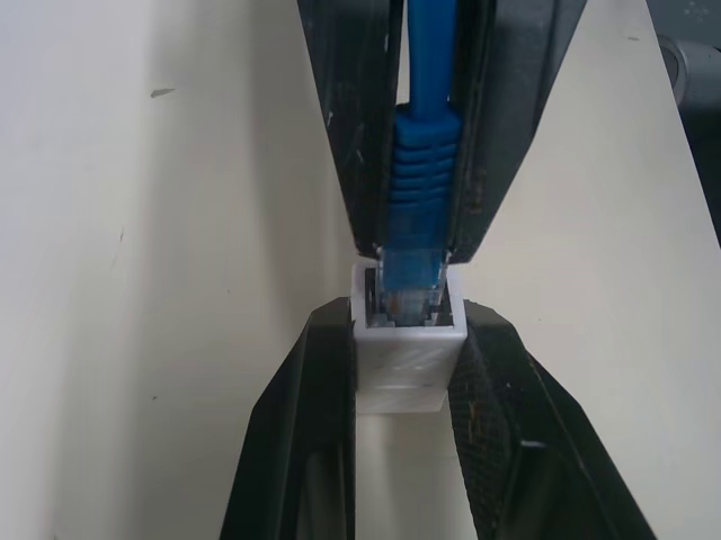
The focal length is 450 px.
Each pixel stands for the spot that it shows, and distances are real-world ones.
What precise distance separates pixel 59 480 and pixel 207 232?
70 millimetres

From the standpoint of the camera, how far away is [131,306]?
117 mm

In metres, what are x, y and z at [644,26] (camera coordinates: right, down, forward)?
(0.118, -0.102, 0.181)

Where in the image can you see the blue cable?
(421, 168)

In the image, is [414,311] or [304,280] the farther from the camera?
[304,280]

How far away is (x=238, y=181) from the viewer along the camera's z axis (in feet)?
0.432

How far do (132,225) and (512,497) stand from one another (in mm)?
115

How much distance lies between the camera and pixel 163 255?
122mm

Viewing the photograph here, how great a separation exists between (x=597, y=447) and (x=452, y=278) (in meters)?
0.036

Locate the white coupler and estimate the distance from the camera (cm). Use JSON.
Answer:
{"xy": [403, 358], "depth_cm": 8.2}

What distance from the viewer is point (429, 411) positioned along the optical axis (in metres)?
0.098

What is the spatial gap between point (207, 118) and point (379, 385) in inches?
3.97

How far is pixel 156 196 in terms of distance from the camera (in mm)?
128

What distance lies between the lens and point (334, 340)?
0.073 m

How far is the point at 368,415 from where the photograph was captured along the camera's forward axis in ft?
0.345

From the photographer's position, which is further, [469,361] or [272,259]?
[272,259]

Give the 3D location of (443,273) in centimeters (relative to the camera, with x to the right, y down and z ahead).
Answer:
(1.4, 0.0, 7.3)

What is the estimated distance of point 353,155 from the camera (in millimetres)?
60
